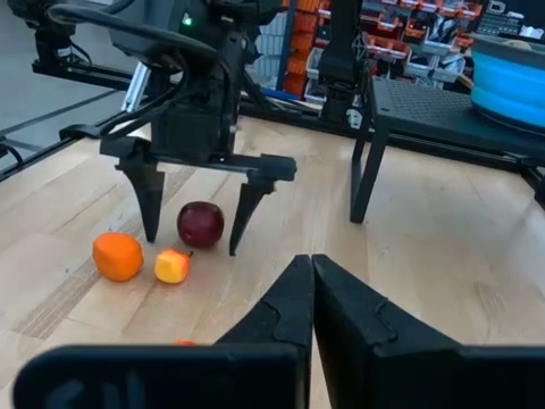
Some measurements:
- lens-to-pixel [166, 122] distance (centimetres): 31.7
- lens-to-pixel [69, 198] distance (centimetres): 41.0
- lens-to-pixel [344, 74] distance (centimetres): 66.1
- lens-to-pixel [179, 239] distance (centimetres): 38.0
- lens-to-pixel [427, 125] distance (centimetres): 38.4
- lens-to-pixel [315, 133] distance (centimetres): 71.8
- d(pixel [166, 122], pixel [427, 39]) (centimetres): 215.8
